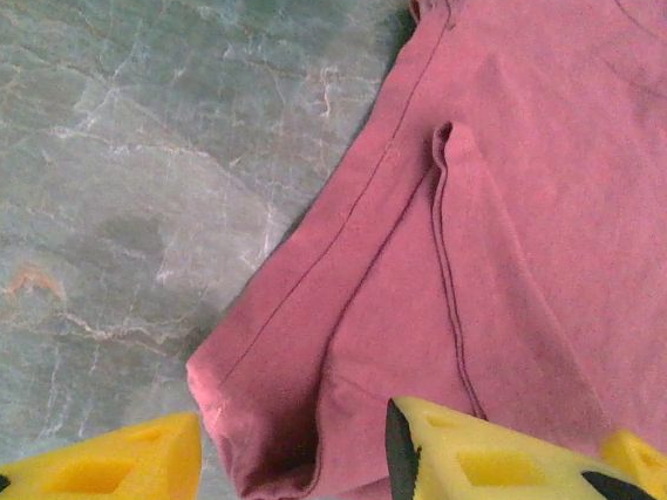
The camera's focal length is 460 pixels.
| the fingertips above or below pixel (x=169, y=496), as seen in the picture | above |
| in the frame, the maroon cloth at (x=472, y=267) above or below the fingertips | above |
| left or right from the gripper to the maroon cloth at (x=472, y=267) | right |
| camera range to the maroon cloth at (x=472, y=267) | 22.8 cm |
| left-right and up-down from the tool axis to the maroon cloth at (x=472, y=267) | right: 8.9 cm / down: 3.5 cm |
